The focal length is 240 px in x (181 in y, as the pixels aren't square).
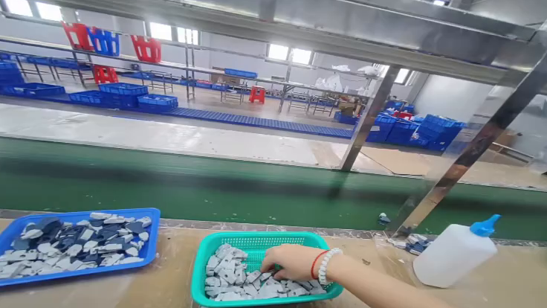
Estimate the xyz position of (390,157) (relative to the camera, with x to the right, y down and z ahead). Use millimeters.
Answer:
(510, 24, 1020)

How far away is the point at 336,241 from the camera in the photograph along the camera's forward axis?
0.47 metres

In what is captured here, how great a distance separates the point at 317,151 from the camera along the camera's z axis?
1.09 m

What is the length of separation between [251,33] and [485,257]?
0.72 meters

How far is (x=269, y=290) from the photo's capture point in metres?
0.30

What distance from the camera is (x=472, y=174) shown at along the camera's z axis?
3.480 feet

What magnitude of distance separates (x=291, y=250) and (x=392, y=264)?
0.25 metres

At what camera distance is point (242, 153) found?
36.28 inches

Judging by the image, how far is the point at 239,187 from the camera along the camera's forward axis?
0.67 meters

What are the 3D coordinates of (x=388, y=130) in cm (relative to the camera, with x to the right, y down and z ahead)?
(189.1, -48.0, 393.3)

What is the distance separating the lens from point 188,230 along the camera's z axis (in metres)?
0.45

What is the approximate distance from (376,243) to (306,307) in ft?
0.80

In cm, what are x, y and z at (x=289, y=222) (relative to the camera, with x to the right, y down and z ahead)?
(3.7, 21.2, 52.6)

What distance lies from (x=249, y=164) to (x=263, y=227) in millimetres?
314

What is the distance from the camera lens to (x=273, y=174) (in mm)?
748

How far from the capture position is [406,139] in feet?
13.30
